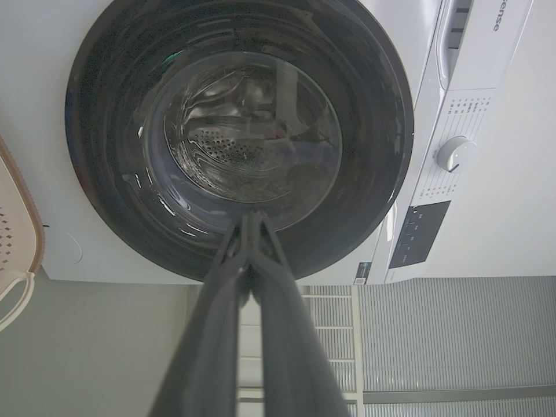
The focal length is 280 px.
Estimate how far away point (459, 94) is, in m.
0.408
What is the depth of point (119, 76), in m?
0.368
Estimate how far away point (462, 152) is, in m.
0.444
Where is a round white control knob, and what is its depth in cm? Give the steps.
Pixel: (453, 154)
Endpoints: (447, 171), (465, 137)
Apparent size = sqrt((465 - 447)^2 + (171 - 137)^2) = 38 px
True size: about 5.8 cm
Depth = focal length * true size / apparent size = 280 * 5.8 / 38 = 42.7 cm
